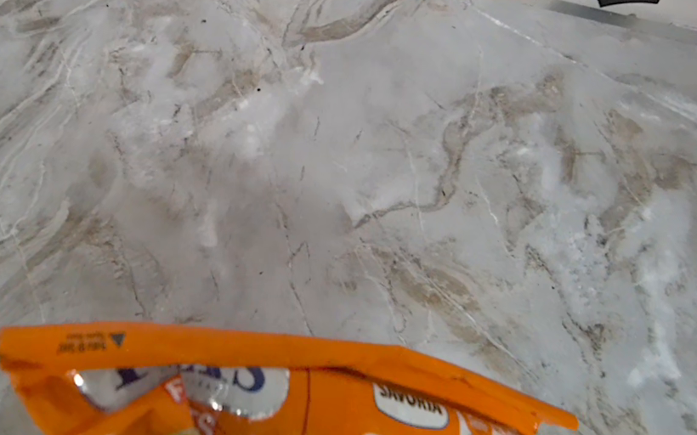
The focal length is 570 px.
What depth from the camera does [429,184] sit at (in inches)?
11.72

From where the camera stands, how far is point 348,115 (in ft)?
0.99

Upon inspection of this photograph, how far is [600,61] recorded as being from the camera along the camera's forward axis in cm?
37.2

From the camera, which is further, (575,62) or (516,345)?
(575,62)

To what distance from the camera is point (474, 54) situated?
0.35 m

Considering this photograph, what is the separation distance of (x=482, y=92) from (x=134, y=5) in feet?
0.64

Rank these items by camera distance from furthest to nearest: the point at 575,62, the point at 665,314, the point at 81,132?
the point at 575,62
the point at 665,314
the point at 81,132

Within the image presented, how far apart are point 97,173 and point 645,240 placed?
0.863 feet

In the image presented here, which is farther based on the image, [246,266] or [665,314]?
[665,314]

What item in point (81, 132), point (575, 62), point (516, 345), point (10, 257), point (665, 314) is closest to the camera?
point (10, 257)

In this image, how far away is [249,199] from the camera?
0.864 ft

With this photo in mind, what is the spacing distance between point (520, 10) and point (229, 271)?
241mm

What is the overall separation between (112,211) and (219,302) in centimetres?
6.1

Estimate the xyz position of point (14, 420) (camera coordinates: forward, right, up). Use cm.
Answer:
(19.3, -12.3, -7.1)

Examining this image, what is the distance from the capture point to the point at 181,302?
233 mm

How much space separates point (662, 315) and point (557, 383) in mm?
65

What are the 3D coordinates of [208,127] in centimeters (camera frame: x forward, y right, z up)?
(27.2, -6.9, 4.1)

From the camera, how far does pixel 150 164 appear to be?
0.833 ft

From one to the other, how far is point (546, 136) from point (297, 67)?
5.29 inches

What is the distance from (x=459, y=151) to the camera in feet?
1.02

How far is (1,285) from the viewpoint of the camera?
0.688 ft

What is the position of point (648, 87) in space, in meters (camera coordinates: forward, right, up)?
(0.373, 0.160, 0.071)

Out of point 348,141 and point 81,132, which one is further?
point 348,141
